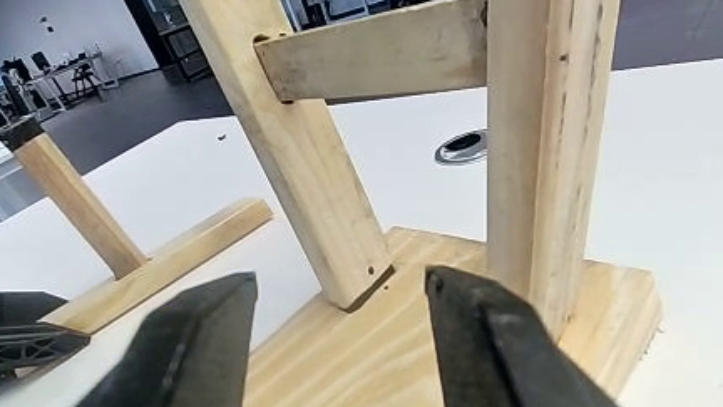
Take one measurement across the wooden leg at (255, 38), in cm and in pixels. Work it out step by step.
Physical span ≈ 3.8 cm
Edge pixels: (209, 61), (286, 24)
Span in the image = √((286 - 209)² + (61 - 24)²) = 85 px
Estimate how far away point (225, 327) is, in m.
0.081
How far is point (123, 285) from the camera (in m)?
0.393
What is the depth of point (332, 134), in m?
0.241
